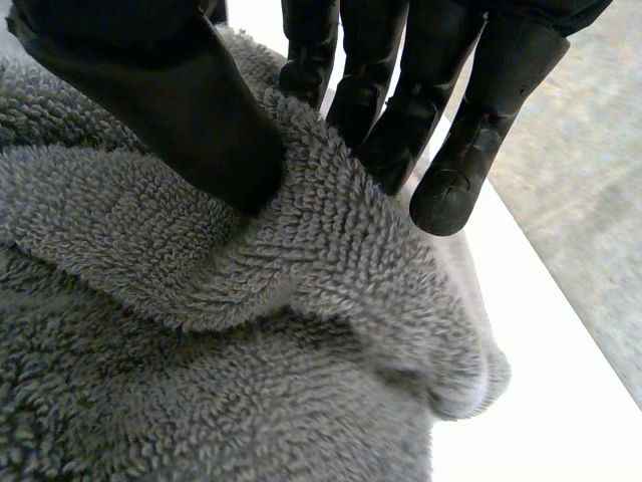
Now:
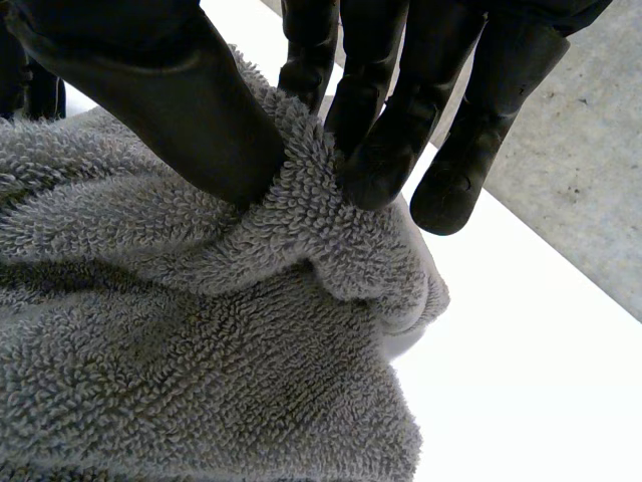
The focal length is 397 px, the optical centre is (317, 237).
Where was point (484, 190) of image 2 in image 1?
[570, 308]
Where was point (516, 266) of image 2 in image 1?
[597, 434]
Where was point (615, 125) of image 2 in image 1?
out of view
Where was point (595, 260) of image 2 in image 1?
out of view
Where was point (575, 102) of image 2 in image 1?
out of view
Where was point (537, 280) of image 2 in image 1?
[621, 462]
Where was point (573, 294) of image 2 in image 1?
out of view
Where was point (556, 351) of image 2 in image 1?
out of view
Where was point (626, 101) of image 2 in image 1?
out of view
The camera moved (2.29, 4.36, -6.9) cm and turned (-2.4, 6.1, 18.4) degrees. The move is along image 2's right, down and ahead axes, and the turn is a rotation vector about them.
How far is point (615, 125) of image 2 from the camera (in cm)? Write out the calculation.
Same point in image 1: out of view, so can't triangulate
Depth by eye ≈ 49.9 cm
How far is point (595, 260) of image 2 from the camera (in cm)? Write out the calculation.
Same point in image 1: out of view, so can't triangulate
Depth by eye ≈ 54.0 cm
